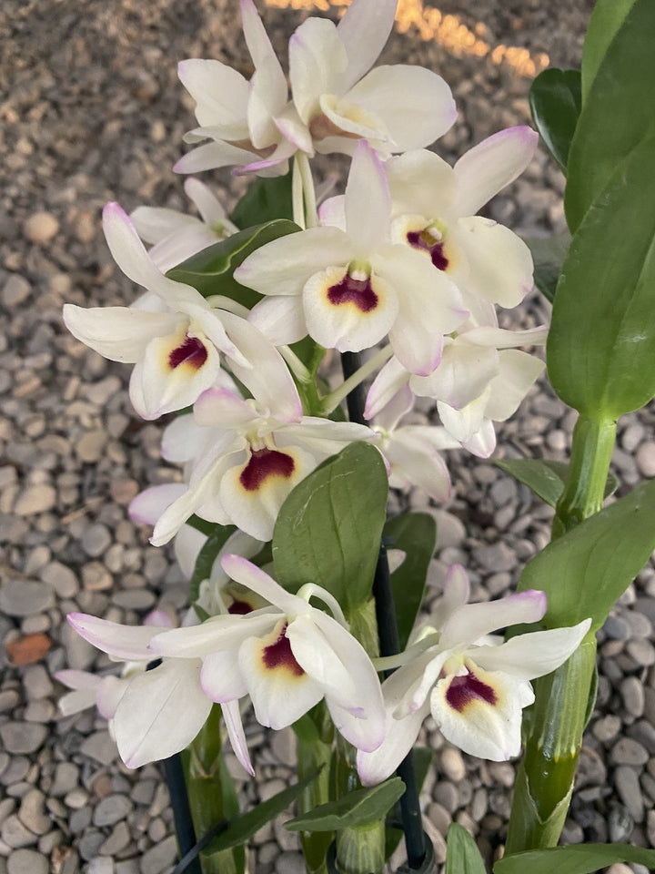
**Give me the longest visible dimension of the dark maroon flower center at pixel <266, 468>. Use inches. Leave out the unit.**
0.7

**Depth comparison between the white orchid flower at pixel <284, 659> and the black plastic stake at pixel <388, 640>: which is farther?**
black plastic stake

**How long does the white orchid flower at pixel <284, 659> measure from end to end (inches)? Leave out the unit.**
2.6

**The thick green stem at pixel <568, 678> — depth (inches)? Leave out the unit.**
17.7

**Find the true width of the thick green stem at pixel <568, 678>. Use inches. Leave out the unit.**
0.7

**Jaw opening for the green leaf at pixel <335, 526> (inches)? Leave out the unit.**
1.2

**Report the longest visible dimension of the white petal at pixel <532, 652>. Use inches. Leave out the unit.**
1.4

